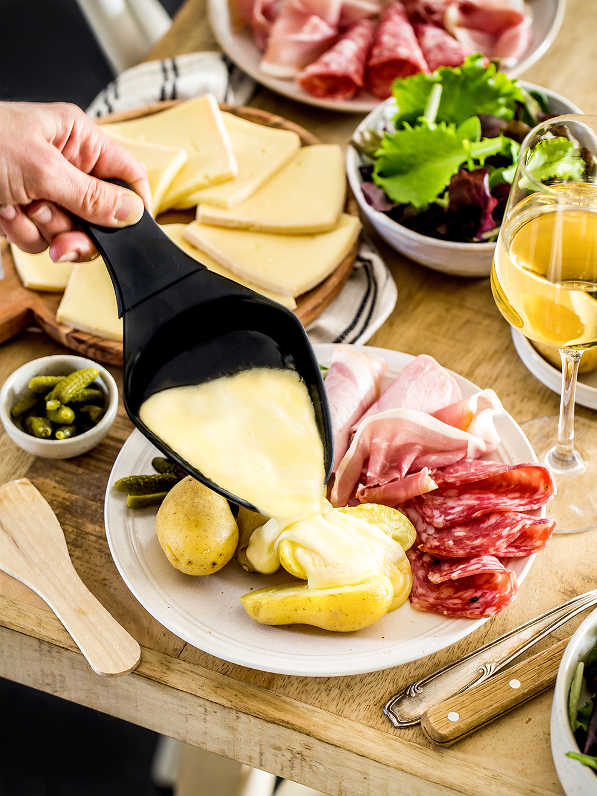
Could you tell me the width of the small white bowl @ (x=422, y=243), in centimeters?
15.9 centimetres

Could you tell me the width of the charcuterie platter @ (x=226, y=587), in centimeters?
21.7 centimetres

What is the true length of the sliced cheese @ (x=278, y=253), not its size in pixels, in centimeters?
11.6 centimetres

